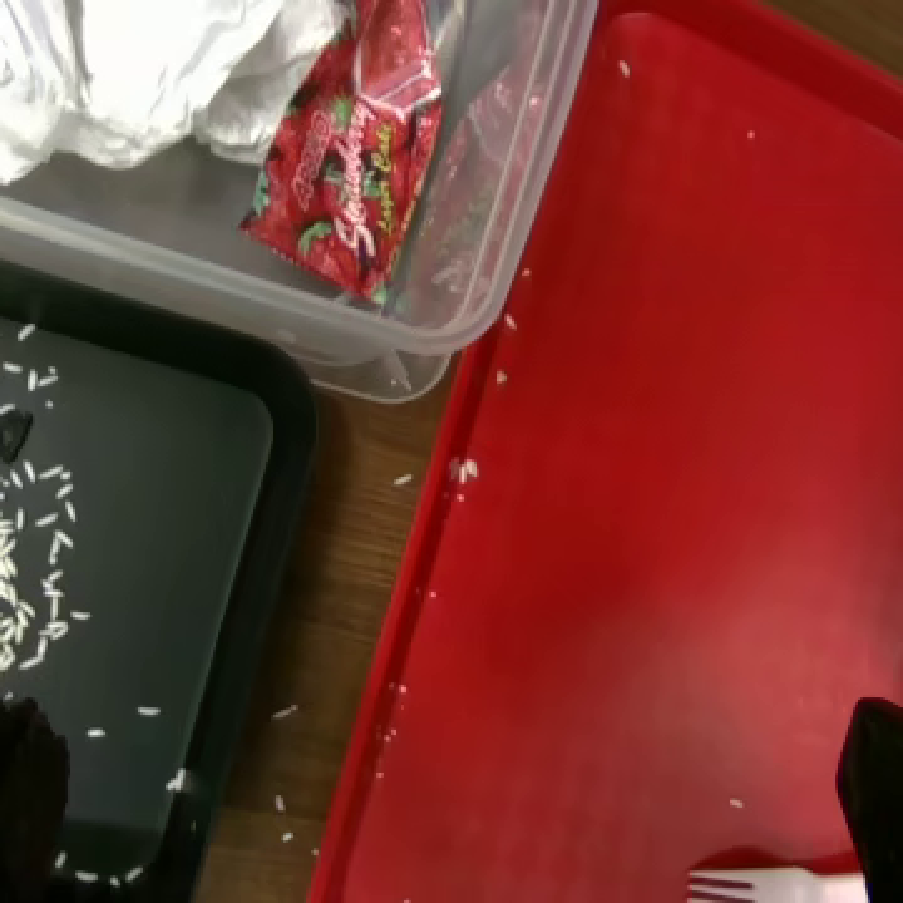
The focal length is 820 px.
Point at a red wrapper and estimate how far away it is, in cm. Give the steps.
Pixel: (354, 139)
Endpoints: (286, 111), (427, 164)
Size in pixels = sqrt((427 - 286)**2 + (164 - 111)**2) = 151 px
Real size ~ 5.0 cm
Depth = focal length * real size / size in pixels = 820 * 5.0 / 151 = 27.2 cm
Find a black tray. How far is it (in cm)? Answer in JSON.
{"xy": [181, 425], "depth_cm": 26.8}
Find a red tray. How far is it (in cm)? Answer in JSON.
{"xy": [811, 302], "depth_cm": 34.5}
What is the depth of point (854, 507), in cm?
34.8
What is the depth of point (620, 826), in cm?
30.9
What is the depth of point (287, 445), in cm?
27.2
